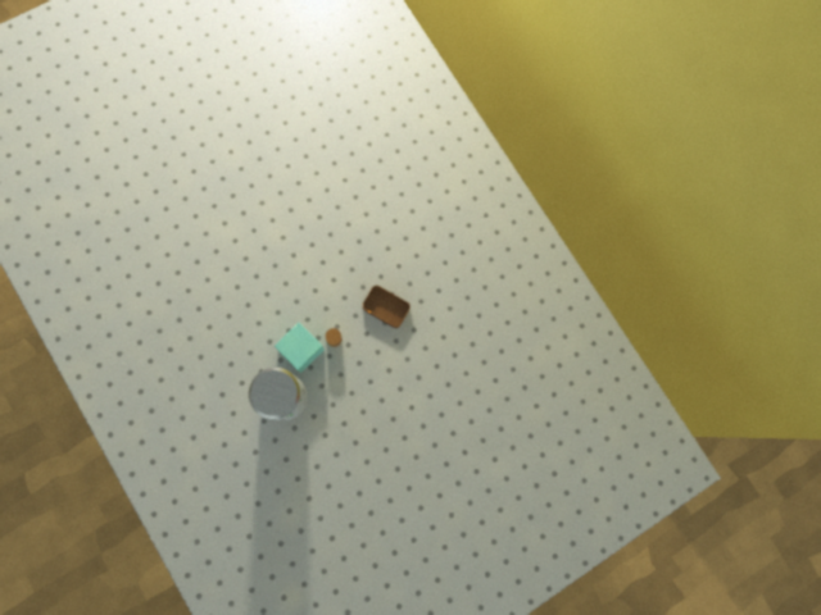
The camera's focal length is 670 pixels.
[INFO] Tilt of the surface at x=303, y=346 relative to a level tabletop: 0 degrees
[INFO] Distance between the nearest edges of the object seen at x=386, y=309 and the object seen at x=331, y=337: 4.9 centimetres
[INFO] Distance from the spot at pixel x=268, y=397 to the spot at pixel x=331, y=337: 14.7 centimetres
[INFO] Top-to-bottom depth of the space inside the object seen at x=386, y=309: 1.5 centimetres
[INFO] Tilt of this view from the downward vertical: 11 degrees
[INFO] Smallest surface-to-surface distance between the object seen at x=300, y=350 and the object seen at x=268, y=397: 0.9 centimetres
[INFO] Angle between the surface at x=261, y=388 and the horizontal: 0 degrees
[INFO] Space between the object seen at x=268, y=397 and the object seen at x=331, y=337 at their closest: 6.6 centimetres
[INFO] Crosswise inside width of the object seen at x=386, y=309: 3.9 centimetres
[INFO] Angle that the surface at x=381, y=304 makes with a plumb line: 90 degrees
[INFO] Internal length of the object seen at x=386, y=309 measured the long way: 6.2 centimetres
